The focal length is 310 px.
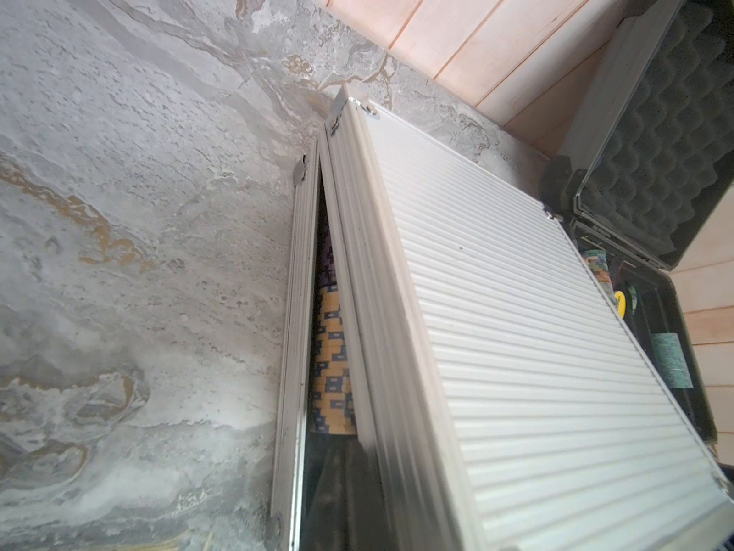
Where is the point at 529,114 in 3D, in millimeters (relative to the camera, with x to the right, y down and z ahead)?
(220, -205, 442)

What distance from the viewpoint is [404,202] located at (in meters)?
0.146

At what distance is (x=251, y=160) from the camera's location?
0.189 meters

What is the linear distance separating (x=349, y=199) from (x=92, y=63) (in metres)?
0.153

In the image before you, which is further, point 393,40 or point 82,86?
point 393,40

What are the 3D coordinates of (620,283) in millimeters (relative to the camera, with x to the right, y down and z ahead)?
(332, 11, 429)

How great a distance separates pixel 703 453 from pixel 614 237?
25.1cm

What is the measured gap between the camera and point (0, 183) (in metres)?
0.119

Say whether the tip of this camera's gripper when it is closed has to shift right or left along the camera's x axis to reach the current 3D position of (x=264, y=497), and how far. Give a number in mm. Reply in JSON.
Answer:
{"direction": "left", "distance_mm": 44}

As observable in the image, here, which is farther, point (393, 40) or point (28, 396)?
point (393, 40)

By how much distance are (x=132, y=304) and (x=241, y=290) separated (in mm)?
50

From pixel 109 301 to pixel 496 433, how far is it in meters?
0.162

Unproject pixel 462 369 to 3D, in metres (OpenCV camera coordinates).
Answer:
(0.030, 0.028, 0.100)

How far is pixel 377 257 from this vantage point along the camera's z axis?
0.104 m

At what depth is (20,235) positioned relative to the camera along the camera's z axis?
119 mm

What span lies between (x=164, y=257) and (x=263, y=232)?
0.177 feet

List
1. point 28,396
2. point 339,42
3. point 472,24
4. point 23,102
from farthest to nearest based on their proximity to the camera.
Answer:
point 472,24, point 339,42, point 23,102, point 28,396

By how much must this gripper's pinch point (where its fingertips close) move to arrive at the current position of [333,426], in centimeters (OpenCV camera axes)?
(-0.7, 0.2, 2.2)

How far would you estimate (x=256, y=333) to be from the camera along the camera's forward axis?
164 millimetres

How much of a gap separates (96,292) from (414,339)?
0.457ft

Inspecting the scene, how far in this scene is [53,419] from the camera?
0.365 ft

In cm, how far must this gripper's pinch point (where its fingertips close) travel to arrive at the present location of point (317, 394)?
3.9

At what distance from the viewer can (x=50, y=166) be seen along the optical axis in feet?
0.426

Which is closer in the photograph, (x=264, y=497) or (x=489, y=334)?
(x=489, y=334)

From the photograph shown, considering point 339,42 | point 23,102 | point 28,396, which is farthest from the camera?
point 339,42

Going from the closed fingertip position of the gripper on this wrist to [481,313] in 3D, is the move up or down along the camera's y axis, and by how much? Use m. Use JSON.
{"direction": "up", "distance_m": 0.038}

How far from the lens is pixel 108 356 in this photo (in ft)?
0.412
